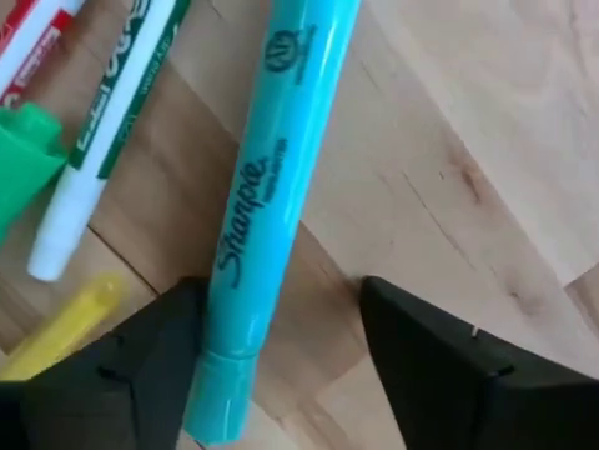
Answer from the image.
- Which side of the red marker near (x=19, y=39) do I put my fingers on to slide it farther from the gripper, left or right, in the camera view?
(A) right
(B) left
- A
- Reading the photo row by row from the top, which of the green marker near (x=91, y=160) or the red marker near (x=19, y=39) would you reach first?
(A) the green marker
(B) the red marker
- B
- Do you agree or disagree: the gripper isn't to the right of the red marker near (x=19, y=39) in the wrist camera image.
(A) agree
(B) disagree
- B
- Going by the picture, should the green marker near (x=91, y=160) be shifted right or left to make it more off-centre?
(A) right
(B) left
- B
